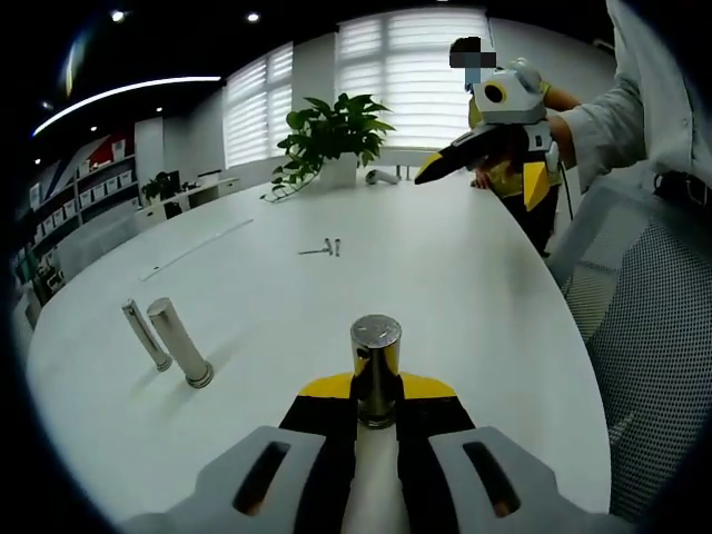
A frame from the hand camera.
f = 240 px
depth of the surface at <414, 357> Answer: 15.0 centimetres
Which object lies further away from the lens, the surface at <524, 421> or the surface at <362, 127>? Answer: The surface at <362, 127>
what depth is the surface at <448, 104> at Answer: 176.9 centimetres
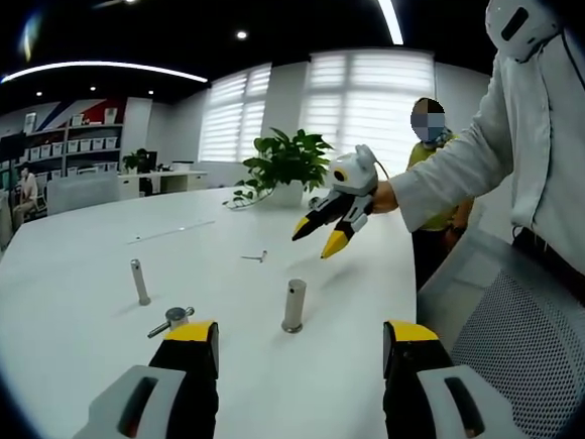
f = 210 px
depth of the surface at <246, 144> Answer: 326.3 centimetres
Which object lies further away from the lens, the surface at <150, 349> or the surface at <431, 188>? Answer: The surface at <431, 188>
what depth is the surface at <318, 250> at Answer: 49.0 centimetres
